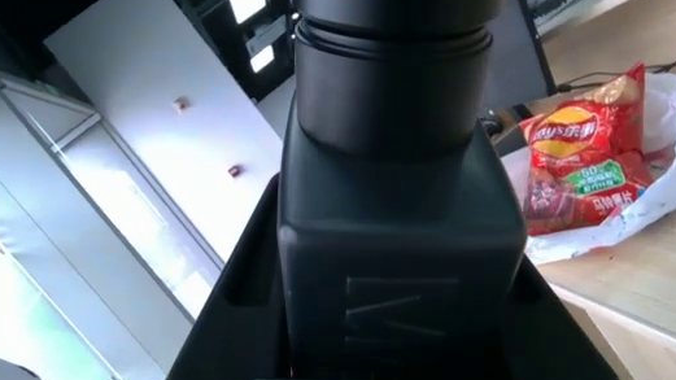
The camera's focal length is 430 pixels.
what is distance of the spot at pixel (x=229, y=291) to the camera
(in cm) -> 8.4
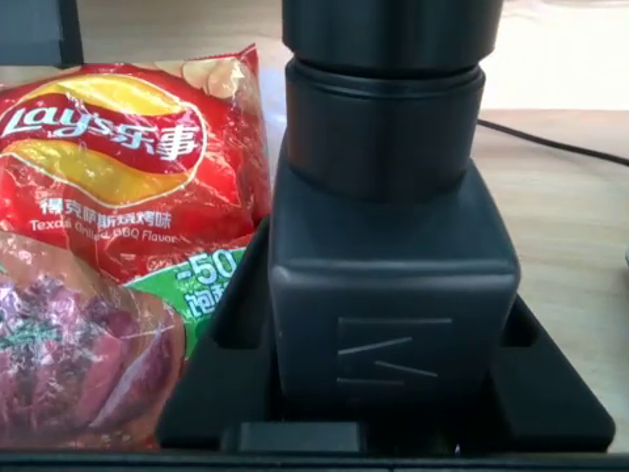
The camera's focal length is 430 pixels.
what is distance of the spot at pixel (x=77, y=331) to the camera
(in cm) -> 13.0
